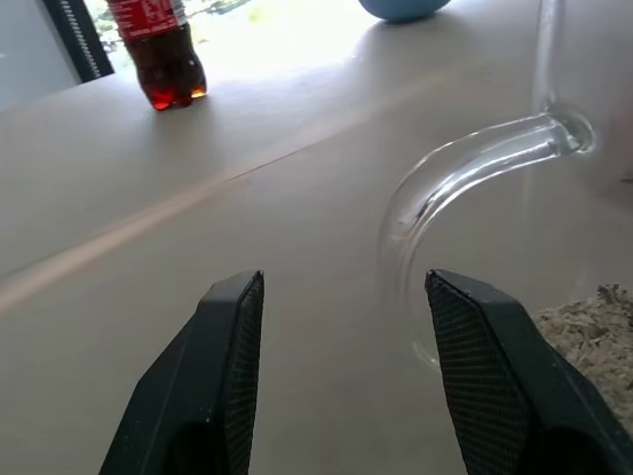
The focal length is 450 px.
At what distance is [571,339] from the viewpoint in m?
0.140

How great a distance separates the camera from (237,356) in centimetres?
6.9

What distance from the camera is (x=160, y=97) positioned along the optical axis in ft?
1.271

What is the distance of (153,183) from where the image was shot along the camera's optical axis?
28.1 cm

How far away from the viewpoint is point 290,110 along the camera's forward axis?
34.7cm

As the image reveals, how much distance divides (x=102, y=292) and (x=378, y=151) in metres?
0.166

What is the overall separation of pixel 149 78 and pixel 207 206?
193 mm

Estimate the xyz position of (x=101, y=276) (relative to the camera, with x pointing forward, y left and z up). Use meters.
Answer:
(0.211, 0.103, -0.019)

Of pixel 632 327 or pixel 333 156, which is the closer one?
pixel 632 327

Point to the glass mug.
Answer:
(482,190)

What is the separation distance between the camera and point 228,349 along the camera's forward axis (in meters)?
0.067

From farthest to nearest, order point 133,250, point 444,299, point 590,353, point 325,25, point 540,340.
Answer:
1. point 325,25
2. point 133,250
3. point 590,353
4. point 444,299
5. point 540,340

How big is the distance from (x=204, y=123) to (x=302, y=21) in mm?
329

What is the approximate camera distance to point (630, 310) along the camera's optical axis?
146mm

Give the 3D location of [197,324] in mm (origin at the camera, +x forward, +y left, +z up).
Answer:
(73, 19, -14)

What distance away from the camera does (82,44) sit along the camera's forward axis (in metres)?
0.694

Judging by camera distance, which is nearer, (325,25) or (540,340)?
(540,340)

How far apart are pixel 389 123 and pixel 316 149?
53mm
